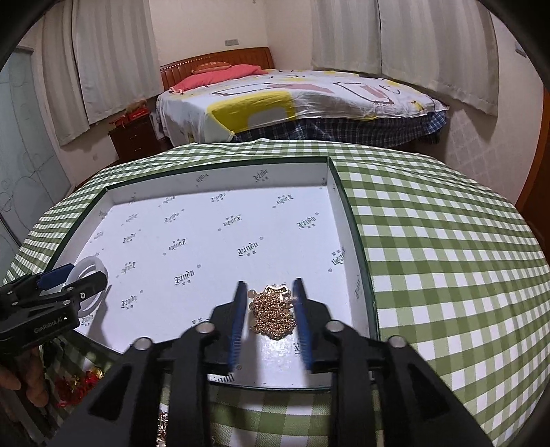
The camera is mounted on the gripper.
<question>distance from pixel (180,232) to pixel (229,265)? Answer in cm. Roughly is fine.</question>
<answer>Approximately 7 centimeters.</answer>
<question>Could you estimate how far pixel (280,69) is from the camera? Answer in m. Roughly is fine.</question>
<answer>About 1.99 meters.</answer>
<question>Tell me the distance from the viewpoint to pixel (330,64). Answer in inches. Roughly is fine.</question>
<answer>Maybe 52 inches.</answer>
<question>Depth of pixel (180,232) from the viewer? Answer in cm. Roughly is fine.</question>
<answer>That's 20 centimeters.</answer>
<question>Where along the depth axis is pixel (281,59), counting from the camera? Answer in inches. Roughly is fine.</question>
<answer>The camera is 74 inches from pixel (281,59).</answer>
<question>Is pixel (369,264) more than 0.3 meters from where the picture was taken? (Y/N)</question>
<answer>N</answer>
